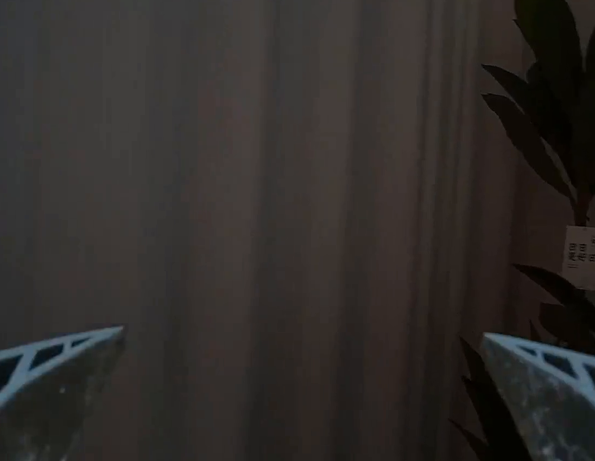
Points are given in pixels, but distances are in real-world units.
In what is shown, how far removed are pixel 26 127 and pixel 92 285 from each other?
0.820 ft

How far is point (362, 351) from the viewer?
1089 mm

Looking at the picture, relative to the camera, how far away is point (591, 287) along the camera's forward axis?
3.366 feet

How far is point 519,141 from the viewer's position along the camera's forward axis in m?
1.071

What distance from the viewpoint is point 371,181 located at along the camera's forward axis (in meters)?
1.066

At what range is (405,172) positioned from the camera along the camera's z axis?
1.105 meters

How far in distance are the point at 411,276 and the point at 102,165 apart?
68.1 centimetres

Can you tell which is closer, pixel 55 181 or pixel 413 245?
pixel 55 181

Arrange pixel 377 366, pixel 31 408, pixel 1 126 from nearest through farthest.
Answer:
pixel 31 408, pixel 1 126, pixel 377 366

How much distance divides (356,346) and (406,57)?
2.005 ft

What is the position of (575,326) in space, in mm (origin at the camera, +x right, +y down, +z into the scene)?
(513, 182, 950)

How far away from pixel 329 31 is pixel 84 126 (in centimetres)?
48.5

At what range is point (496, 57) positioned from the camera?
1303 millimetres

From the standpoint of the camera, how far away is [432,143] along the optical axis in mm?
1153

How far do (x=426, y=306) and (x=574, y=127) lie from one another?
1.627 ft

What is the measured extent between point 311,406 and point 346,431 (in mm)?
124

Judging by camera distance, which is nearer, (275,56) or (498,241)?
(275,56)

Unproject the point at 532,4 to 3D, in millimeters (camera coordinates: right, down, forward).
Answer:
(466, -445, 979)

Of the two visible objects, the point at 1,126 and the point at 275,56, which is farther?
the point at 275,56

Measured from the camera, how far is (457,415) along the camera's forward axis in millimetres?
1289

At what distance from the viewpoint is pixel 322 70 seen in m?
0.965

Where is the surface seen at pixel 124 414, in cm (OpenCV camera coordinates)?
(-27.5, 29.6, 83.9)

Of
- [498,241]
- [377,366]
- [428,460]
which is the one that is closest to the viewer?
[377,366]
